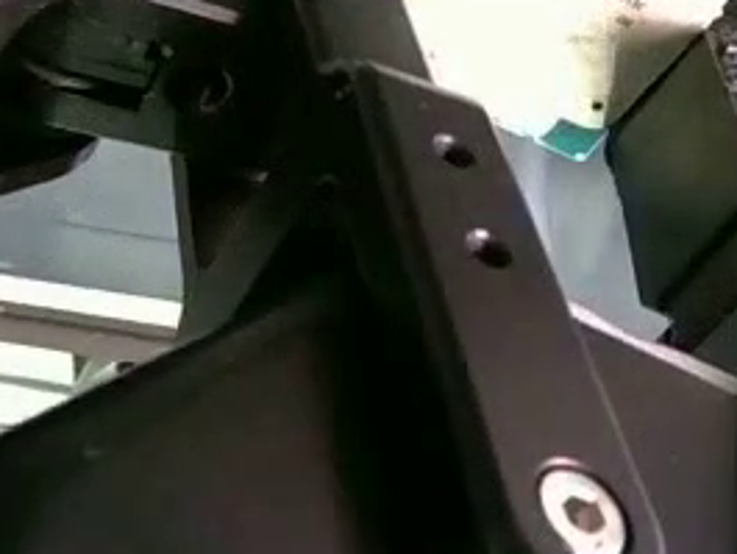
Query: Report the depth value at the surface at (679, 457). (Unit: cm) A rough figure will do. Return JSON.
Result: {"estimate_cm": 9}
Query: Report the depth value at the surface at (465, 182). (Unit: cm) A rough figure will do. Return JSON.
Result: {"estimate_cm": 9}
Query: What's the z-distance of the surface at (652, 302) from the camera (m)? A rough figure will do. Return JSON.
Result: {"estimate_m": 0.14}
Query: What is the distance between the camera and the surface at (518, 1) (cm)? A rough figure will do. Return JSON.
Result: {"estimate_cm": 15}
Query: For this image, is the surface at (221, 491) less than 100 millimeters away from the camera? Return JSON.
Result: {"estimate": true}
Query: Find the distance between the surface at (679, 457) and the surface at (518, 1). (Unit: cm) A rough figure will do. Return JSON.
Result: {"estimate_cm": 8}
